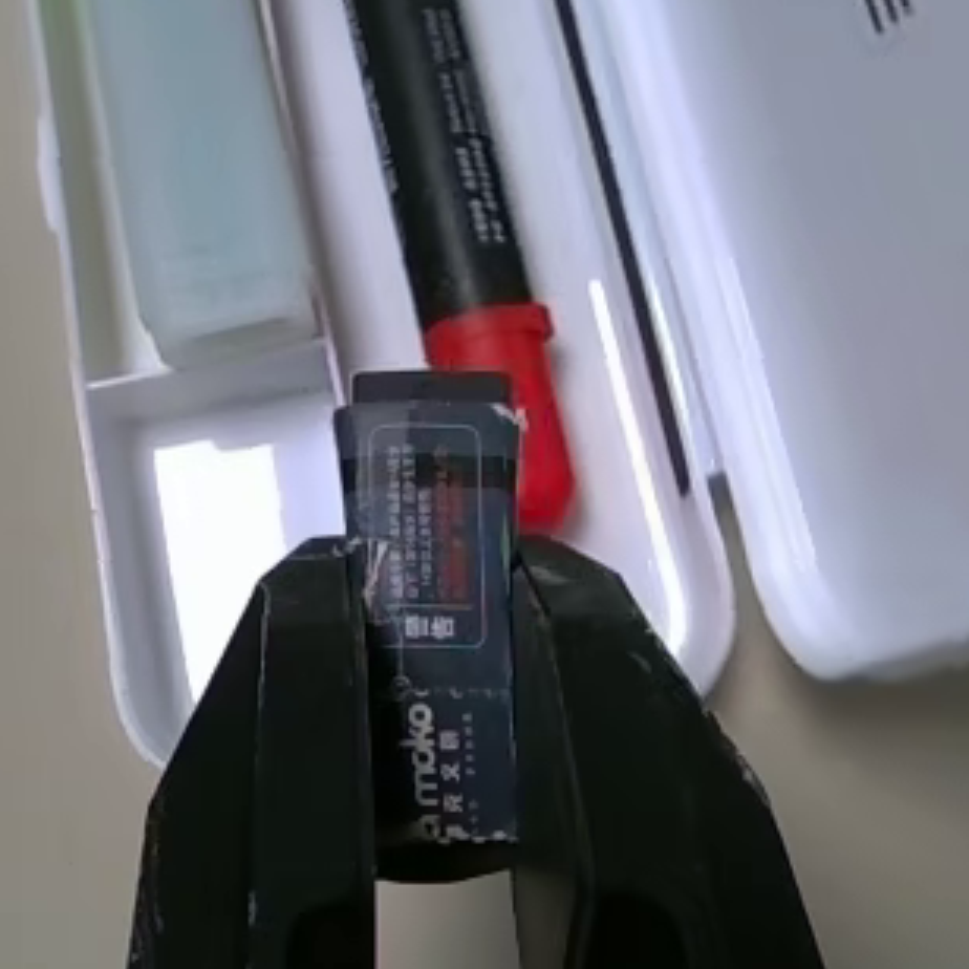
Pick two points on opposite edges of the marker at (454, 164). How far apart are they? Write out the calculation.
Physical size ≈ 1.7 cm
Endpoints: (388, 180), (496, 155)
Apparent size = sqrt((496 - 388)^2 + (180 - 155)^2) = 111 px
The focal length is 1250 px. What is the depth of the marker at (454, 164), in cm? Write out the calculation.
Distance from the camera = focal length * physical size / apparent size = 1250 * 1.7 / 111 = 19.1 cm
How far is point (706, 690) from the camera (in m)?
0.17
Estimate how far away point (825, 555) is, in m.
0.16
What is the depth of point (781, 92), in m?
0.16
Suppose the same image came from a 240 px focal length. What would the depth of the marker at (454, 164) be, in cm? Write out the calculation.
Distance from the camera = focal length * physical size / apparent size = 240 * 1.7 / 111 = 3.7 cm
